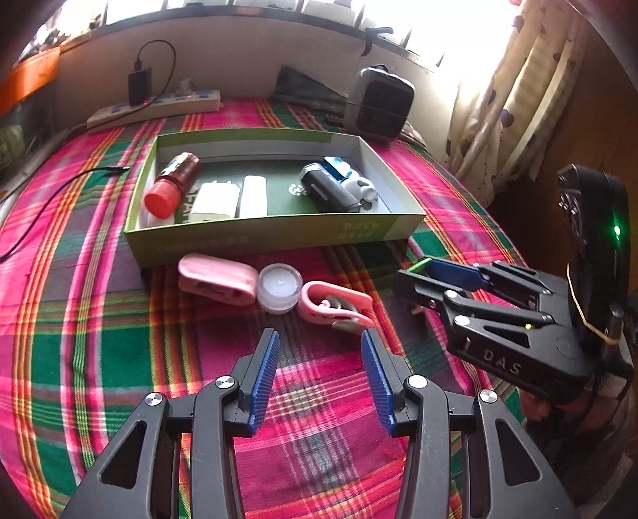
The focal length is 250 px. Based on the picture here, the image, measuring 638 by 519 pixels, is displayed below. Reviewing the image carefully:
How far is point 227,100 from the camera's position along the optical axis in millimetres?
380

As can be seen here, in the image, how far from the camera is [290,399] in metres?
0.121

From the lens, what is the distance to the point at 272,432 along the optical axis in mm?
107

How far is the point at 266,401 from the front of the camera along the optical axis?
0.269ft

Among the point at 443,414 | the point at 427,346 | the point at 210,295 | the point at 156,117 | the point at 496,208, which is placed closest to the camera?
the point at 443,414

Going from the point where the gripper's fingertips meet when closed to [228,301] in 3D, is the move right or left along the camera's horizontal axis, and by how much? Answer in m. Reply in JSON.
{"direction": "left", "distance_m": 0.055}

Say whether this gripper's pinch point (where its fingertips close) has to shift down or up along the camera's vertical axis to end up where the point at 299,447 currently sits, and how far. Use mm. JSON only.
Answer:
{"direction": "down", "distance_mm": 57}

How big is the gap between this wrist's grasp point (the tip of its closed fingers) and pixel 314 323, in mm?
23

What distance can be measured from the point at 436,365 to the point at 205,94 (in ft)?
1.649

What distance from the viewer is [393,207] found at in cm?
24.5

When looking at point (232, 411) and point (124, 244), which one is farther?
point (124, 244)

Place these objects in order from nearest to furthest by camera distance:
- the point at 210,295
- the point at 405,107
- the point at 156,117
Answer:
the point at 210,295 → the point at 156,117 → the point at 405,107

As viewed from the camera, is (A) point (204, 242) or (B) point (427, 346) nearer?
(A) point (204, 242)

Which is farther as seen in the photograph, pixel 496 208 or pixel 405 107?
pixel 496 208

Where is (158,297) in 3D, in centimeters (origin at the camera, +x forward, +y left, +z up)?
(13.1, 10.1, -1.6)

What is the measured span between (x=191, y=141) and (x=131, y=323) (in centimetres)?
18.9

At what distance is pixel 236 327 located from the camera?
0.449 ft

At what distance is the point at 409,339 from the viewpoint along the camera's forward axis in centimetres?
16.5

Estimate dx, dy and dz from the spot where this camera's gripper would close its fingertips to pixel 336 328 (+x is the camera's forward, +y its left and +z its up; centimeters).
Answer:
(1.7, -1.1, 0.0)

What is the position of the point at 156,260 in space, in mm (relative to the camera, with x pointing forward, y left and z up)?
(137, 107, 7)

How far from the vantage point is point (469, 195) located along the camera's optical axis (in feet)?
1.265

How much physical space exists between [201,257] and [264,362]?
0.075m

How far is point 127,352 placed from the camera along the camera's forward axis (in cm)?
10.5

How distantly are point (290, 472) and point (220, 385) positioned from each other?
7.0 cm

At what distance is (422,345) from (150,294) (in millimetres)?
191

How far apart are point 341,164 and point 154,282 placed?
0.702ft

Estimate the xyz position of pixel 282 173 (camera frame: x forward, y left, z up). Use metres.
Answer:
(0.240, 0.038, 0.102)
